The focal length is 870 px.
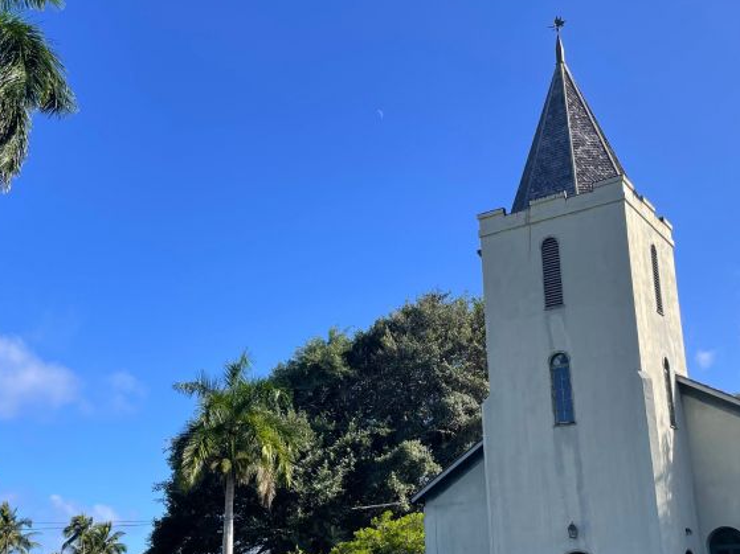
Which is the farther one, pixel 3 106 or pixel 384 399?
pixel 384 399

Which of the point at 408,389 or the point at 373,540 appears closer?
the point at 373,540

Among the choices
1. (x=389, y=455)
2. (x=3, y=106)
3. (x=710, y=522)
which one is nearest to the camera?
(x=3, y=106)

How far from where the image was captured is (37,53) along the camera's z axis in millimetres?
16666

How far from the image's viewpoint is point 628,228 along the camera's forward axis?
893 inches

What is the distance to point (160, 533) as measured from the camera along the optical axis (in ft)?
127

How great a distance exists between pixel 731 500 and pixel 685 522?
5.56 feet

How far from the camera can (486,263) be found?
24.6 meters

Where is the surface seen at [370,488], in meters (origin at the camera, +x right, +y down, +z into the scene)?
(0.01, 9.33, 37.76)

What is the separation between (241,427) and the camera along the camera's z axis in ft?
101

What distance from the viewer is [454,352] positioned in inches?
1686

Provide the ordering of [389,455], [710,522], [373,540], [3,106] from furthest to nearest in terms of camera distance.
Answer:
[389,455] → [373,540] → [710,522] → [3,106]

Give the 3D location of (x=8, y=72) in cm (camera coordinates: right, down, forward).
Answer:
(-653, -369, 1615)

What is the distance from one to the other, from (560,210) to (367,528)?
1641 cm

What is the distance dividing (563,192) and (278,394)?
1354 centimetres

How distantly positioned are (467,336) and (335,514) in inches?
437

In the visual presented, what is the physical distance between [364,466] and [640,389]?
19.9m

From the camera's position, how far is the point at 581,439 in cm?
2168

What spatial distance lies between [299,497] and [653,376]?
20.1 meters

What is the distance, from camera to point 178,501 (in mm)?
38797

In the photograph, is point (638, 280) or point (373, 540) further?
point (373, 540)

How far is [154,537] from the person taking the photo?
38745 millimetres

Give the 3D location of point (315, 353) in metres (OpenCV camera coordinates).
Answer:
(-2.66, 3.80, 42.66)
